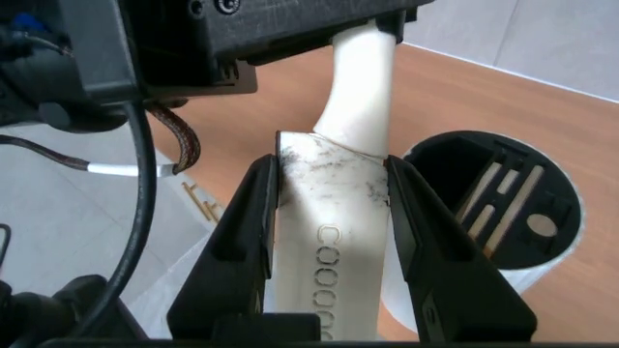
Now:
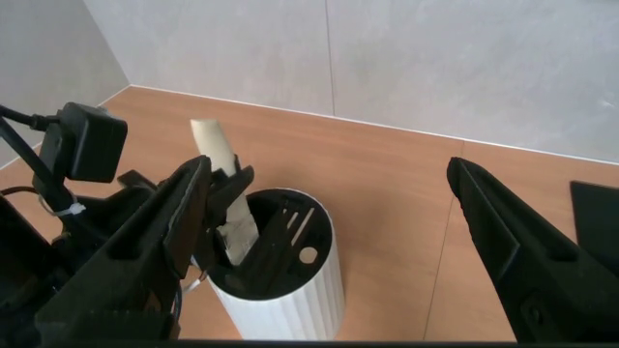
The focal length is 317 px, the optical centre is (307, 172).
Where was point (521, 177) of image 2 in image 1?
out of view
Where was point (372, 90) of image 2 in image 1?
[564, 35]
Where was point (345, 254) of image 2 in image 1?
hidden
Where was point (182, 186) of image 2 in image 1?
on the gripper
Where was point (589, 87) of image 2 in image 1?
out of view
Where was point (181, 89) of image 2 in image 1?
hidden
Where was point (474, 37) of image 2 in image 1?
out of view
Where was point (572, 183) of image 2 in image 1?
out of view
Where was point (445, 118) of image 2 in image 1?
out of view
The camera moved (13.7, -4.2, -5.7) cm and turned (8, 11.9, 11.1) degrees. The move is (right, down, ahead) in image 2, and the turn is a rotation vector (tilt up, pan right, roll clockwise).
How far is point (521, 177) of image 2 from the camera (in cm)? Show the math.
Same point in image 1: out of view, so can't triangulate
Depth by eye: about 62.6 cm
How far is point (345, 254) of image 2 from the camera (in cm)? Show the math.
Same point in image 1: hidden, so can't triangulate
Depth by eye: about 54.8 cm
